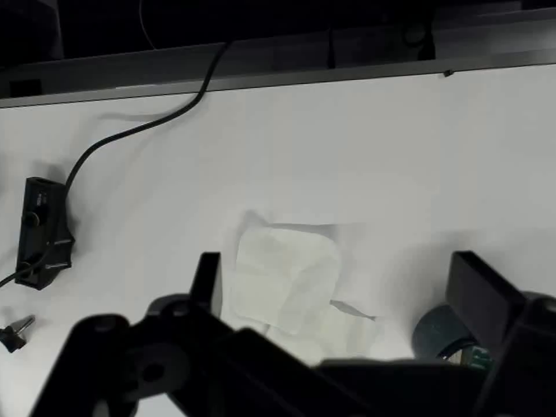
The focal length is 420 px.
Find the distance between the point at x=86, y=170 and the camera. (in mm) 500 mm.
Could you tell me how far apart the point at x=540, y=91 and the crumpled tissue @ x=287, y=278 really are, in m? 0.327 m.
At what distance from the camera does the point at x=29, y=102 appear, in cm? 50.6 cm.
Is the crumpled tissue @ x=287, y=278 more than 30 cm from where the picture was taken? Yes.
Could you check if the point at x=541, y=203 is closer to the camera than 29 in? Yes.
